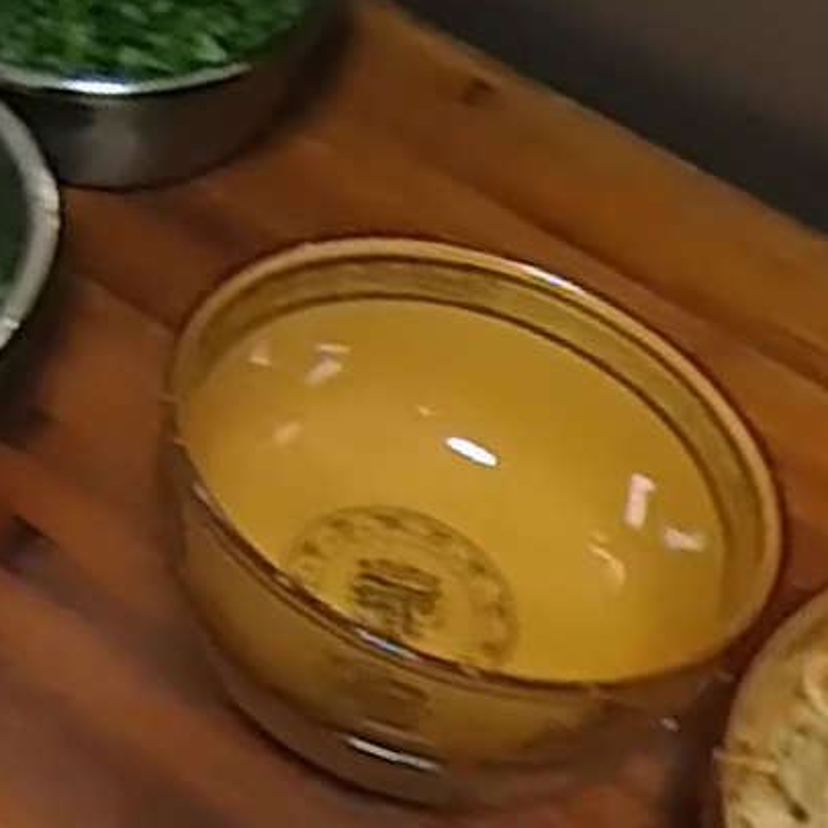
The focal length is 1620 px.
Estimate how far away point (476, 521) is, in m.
0.49
